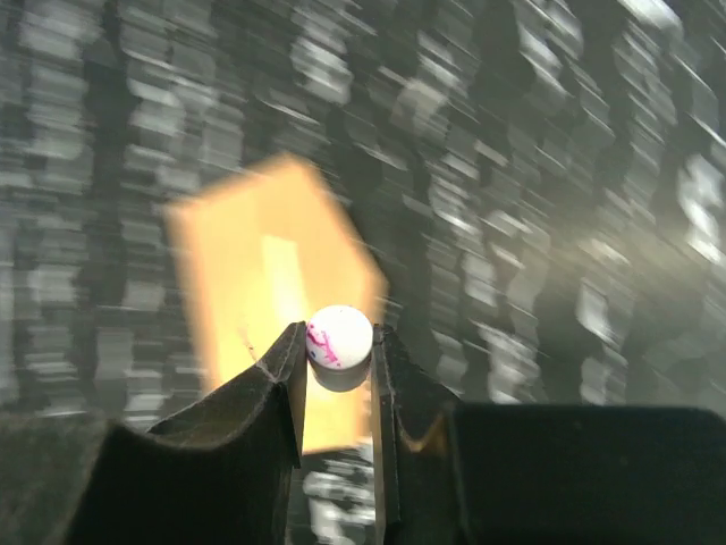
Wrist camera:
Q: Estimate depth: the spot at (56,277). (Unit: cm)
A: The spot at (56,277) sits about 47.6 centimeters away.
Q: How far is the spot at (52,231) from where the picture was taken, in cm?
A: Estimated at 47.9 centimeters.
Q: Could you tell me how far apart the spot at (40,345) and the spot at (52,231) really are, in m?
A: Approximately 0.114 meters.
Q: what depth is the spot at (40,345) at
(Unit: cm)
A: That's 48.3 centimeters.
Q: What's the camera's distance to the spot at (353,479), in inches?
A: Roughly 13.8 inches from the viewpoint.
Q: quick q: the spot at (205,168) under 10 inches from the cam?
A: no
